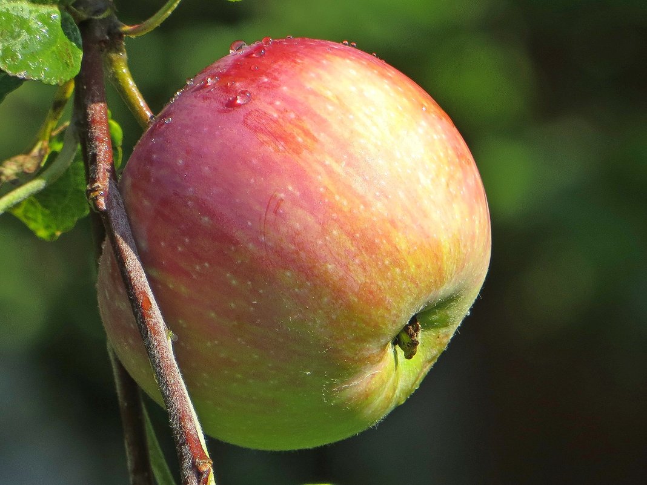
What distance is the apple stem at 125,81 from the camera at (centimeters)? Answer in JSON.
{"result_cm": 23.2}

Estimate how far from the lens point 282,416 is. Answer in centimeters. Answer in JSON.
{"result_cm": 21.7}

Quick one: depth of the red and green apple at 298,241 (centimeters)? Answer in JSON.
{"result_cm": 20.2}

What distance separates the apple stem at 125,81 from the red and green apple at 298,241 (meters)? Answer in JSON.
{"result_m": 0.056}

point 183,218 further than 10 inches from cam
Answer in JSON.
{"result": false}

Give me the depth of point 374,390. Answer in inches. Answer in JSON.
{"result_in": 8.9}

